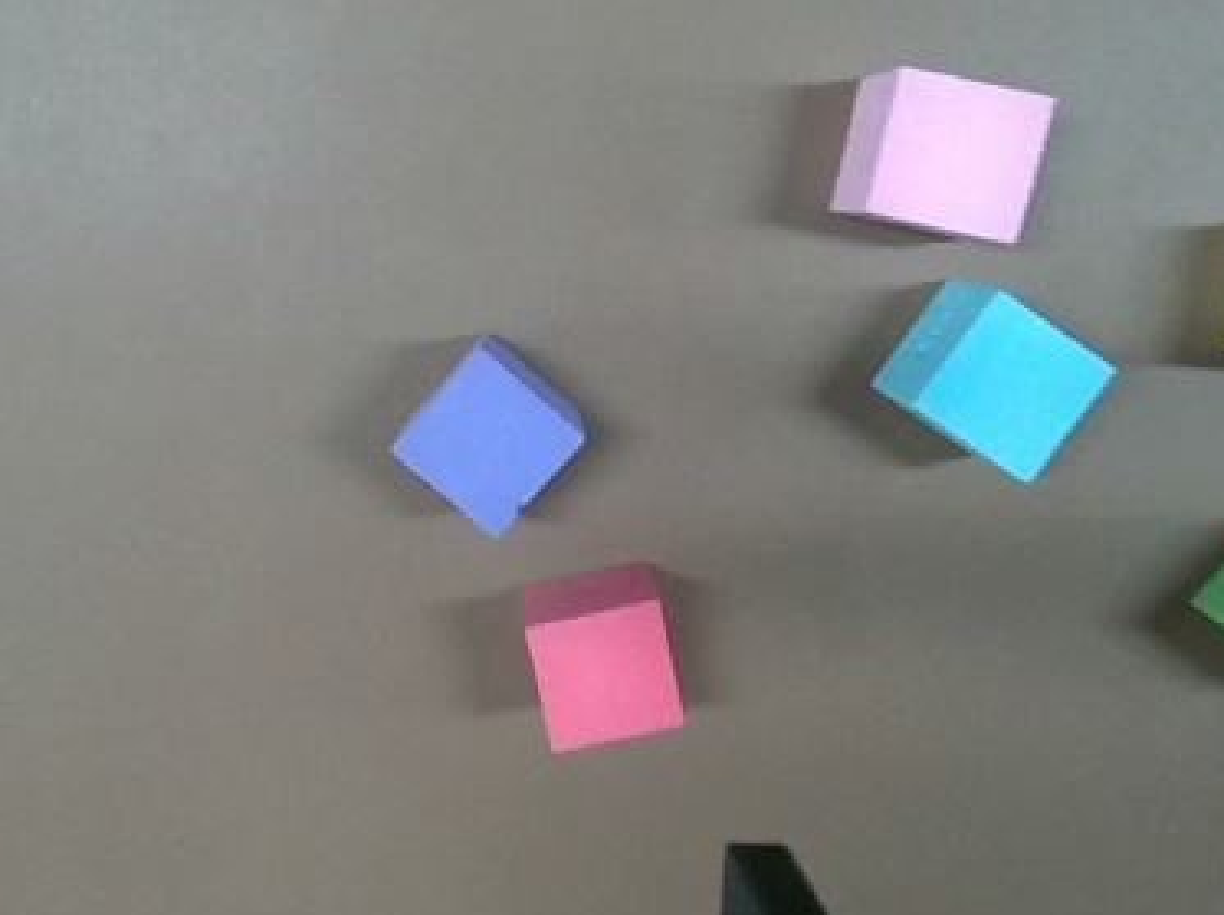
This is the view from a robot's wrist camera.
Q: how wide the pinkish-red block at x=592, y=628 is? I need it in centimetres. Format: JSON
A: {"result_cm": 5.8}
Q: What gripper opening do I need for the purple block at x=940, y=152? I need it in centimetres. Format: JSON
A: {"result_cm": 7.6}
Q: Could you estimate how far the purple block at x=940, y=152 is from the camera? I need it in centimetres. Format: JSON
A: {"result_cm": 51.0}
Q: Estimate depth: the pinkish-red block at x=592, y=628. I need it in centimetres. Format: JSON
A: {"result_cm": 55.0}
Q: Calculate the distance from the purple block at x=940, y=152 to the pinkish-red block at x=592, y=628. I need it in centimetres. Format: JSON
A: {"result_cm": 24.3}
